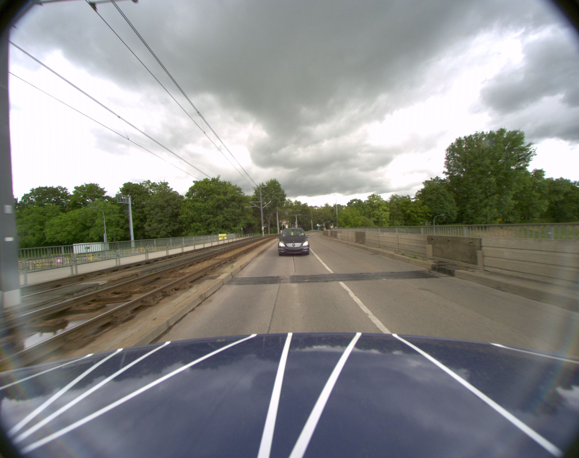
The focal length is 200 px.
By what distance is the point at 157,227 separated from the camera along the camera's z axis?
48086 mm

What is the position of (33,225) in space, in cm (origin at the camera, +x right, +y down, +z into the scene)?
(-6658, -153, 5272)

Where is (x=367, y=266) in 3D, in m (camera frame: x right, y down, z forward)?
(3.18, 1.45, 8.46)

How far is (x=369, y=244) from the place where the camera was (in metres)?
13.1

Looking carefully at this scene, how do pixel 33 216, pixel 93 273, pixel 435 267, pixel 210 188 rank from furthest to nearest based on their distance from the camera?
pixel 33 216, pixel 210 188, pixel 93 273, pixel 435 267

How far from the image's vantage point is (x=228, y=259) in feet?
37.1

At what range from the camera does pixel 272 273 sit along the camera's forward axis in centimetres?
757

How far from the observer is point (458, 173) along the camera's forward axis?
245ft

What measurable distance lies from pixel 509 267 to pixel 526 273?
13.5 inches

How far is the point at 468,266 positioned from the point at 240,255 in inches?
398

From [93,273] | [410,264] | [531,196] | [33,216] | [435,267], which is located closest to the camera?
[435,267]

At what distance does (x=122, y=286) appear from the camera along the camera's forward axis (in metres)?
6.25

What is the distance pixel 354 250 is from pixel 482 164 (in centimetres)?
8244

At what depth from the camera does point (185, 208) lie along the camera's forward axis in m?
46.0

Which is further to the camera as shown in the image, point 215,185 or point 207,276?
point 215,185

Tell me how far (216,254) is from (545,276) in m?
14.0

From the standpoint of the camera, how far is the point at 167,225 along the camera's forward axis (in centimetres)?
4976

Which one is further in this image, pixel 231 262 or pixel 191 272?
pixel 231 262

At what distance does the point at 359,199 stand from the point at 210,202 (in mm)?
45496

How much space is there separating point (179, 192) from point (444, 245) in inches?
2445

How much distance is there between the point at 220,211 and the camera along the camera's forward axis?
148 feet

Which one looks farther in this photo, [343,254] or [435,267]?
[343,254]

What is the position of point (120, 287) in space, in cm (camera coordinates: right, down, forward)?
(-517, 170, 617)
